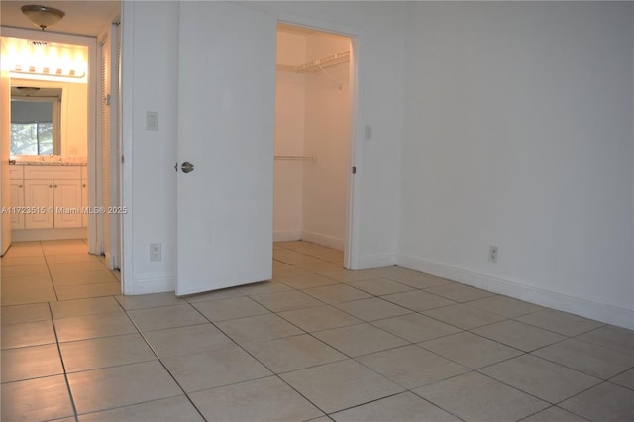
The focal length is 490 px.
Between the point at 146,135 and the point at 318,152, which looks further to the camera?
the point at 318,152

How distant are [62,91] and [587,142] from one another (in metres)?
5.62

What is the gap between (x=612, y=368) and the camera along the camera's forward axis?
7.15ft

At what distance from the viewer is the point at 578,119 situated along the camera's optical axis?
9.58 ft

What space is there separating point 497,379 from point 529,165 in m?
1.68

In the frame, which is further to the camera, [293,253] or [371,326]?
[293,253]

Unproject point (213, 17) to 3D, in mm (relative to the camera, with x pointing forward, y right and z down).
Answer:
(3096, -660, -1235)

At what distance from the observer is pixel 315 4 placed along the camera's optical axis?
3756mm

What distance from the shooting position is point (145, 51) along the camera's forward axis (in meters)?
3.08

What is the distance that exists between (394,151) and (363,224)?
0.71m

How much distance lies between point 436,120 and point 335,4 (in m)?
1.22

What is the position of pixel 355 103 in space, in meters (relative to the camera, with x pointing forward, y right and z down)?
(4.02, 0.32, -0.89)

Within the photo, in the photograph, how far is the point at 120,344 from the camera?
228cm

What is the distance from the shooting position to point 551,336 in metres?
2.58

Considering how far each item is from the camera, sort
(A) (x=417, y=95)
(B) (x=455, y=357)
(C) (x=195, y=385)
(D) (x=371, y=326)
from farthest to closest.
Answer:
(A) (x=417, y=95), (D) (x=371, y=326), (B) (x=455, y=357), (C) (x=195, y=385)

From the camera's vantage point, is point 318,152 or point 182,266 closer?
point 182,266

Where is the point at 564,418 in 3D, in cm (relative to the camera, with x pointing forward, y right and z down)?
(171, 87, 73)

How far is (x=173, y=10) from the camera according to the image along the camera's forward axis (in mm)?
3148

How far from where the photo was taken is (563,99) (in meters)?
3.00

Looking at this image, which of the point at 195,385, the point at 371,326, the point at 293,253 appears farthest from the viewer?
the point at 293,253

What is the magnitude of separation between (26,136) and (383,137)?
170 inches

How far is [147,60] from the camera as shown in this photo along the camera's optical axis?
310 centimetres

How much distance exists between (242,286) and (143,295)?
664 millimetres
